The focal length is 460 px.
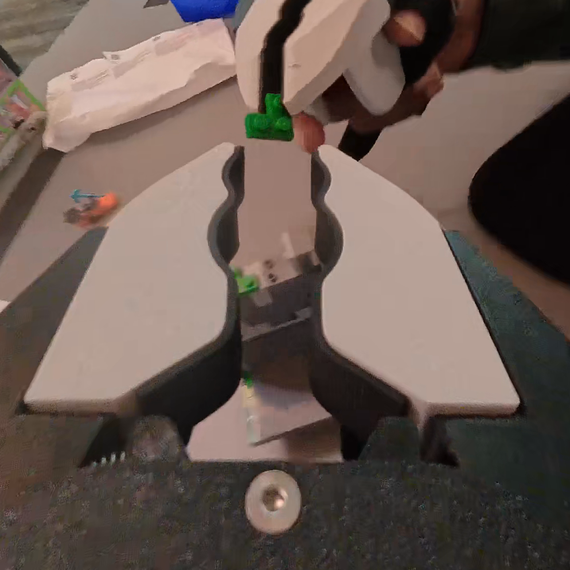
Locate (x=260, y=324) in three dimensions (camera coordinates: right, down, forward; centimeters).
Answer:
(-1.3, 1.8, 25.5)

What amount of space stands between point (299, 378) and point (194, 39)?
0.477 m

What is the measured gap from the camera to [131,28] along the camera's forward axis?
66.6 cm

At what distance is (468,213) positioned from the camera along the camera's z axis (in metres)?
0.345

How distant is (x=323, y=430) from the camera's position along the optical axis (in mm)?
305

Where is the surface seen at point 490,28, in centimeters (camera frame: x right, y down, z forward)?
(11.5, -14.3, 23.4)

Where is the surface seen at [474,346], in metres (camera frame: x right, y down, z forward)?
(0.029, 0.008, 0.075)

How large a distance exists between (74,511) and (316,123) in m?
0.174

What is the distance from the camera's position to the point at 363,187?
0.106 meters

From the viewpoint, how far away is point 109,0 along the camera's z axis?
74.9cm

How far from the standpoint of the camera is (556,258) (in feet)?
0.976

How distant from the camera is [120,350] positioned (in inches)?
2.85

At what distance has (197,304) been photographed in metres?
0.079

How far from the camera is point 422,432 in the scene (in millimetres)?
69
